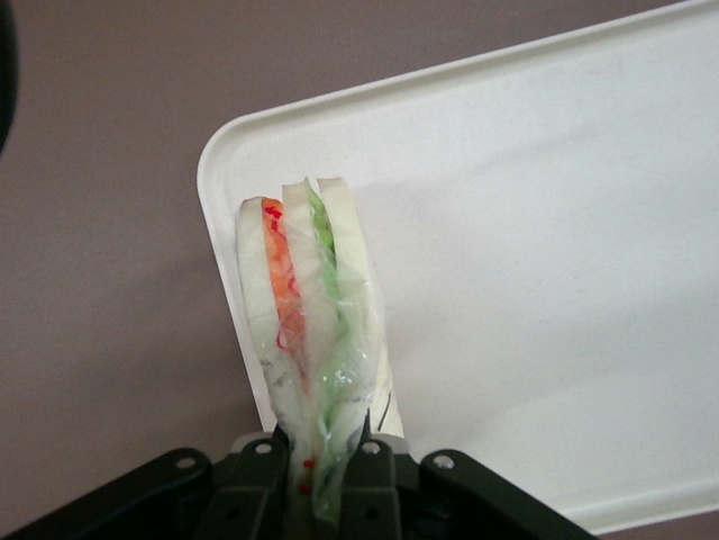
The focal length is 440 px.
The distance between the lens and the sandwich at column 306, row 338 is 12.1 cm.
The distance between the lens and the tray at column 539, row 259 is 23.7 cm.
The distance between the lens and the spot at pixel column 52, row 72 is 23.5 cm.
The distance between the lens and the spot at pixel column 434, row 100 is 23.1 cm.
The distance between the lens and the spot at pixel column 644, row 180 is 23.3 cm.
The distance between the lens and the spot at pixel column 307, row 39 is 23.1 cm.
